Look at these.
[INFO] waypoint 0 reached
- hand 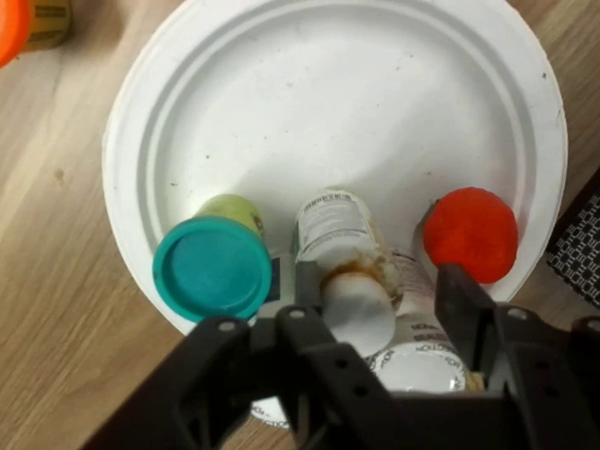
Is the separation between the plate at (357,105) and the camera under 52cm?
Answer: Yes
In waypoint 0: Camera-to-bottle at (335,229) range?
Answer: Roughly 18.7cm
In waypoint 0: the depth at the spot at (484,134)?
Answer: Roughly 22.4cm
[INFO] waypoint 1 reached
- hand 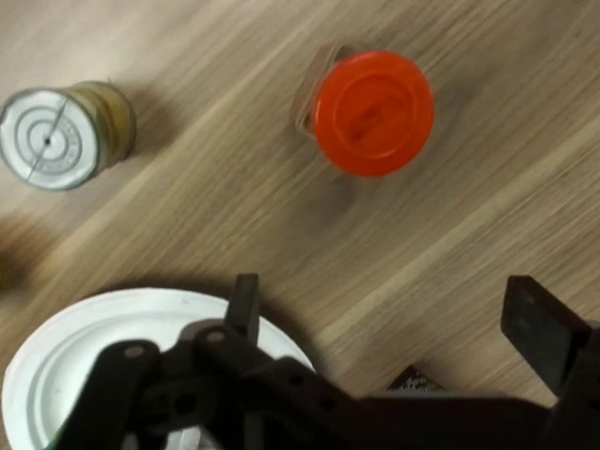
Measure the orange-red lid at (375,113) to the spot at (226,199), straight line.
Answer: Roughly 14.1cm
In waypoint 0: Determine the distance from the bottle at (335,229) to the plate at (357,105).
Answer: Roughly 6.8cm
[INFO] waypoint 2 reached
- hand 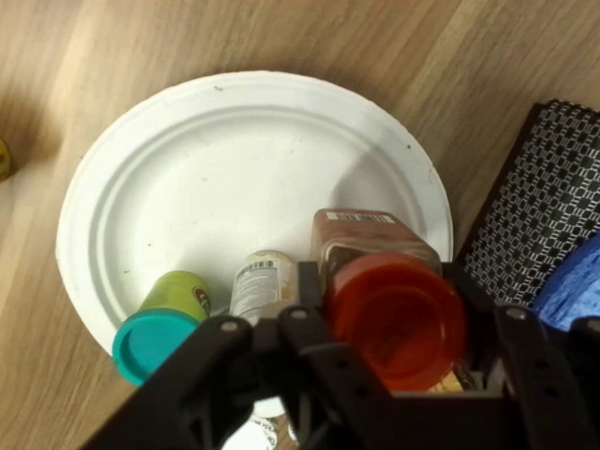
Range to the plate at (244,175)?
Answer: Roughly 25.3cm
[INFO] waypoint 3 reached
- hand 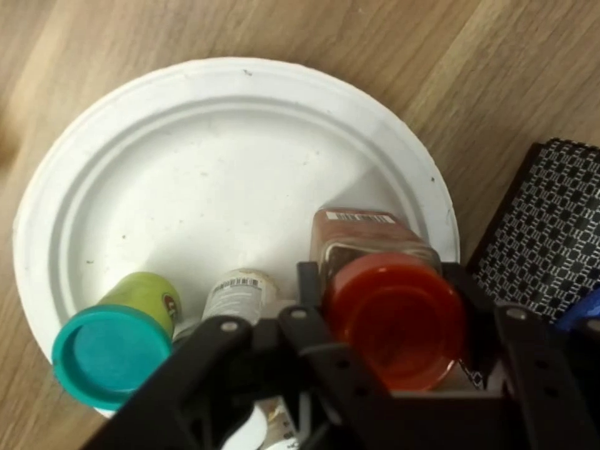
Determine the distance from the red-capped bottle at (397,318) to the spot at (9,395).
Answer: Roughly 24.5cm
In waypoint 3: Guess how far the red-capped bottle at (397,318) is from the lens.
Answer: Roughly 13.6cm
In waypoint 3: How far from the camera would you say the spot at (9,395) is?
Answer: Roughly 26.4cm
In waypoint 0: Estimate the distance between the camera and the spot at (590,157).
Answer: Roughly 23.3cm
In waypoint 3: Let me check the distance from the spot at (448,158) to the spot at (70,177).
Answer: Roughly 18.1cm
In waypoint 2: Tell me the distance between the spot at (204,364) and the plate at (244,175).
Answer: Roughly 16.3cm
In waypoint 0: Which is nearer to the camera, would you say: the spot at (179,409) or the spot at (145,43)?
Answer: The spot at (179,409)
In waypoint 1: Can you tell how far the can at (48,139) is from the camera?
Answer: Roughly 20.3cm
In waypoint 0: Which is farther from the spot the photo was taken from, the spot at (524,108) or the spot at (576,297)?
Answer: The spot at (576,297)
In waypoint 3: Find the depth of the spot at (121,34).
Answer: Roughly 20.5cm
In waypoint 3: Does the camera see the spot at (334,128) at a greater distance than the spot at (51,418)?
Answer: No
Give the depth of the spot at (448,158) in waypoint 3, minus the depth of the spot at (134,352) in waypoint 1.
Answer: 12.7cm
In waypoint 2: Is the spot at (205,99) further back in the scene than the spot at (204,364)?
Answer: Yes
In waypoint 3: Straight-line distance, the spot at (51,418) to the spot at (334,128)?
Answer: Roughly 23.6cm
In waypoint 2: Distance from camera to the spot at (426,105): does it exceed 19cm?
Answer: Yes
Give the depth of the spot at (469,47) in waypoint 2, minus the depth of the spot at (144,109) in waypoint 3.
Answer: 3.4cm
